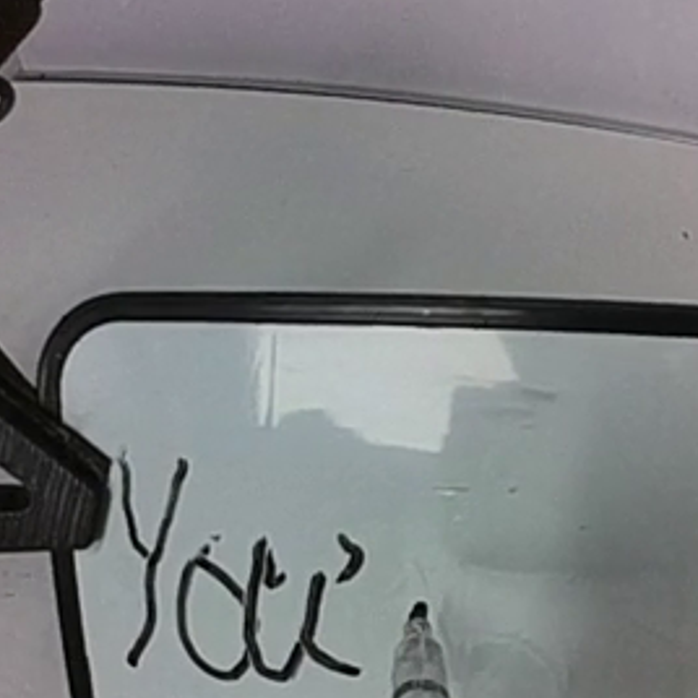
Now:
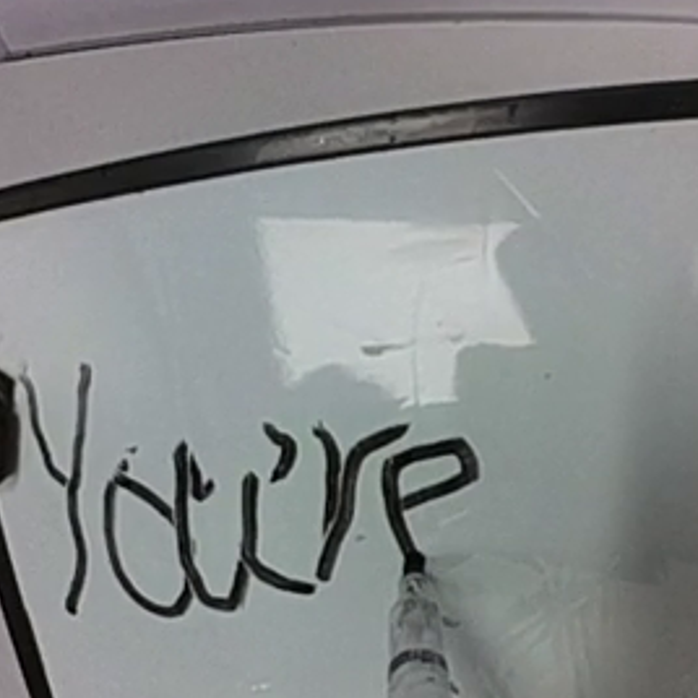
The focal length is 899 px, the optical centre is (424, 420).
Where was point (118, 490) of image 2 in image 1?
[196, 569]
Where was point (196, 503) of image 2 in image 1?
[267, 590]
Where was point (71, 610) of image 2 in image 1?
[132, 663]
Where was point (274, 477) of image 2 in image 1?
[340, 579]
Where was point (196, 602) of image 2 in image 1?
[251, 671]
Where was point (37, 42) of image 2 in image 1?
[53, 66]
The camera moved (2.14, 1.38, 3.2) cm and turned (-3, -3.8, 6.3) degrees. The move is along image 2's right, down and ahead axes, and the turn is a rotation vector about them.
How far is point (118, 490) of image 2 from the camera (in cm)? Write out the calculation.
Match in image 1: (196, 569)
Lens distortion: too large to triangulate
Depth ≈ 15.0 cm
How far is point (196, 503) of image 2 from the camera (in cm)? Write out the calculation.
Match in image 1: (267, 590)
Lens distortion: small
Corrected for the turn = (267, 590) rotated by (3, 3.8, -6.3) degrees = (345, 553)
Parallax in x = 345 − 196 = 149 px
Pixels from centre = 345 − 424 = -79 px
Depth = (focal length × move right − pixels from centre × move ahead) / parallax = (899 × 2.14 − (-79) × 3.2) / 149 = (1923.86 − (-252.8)) / 149 = 2176.66 / 149 = 14.6 cm
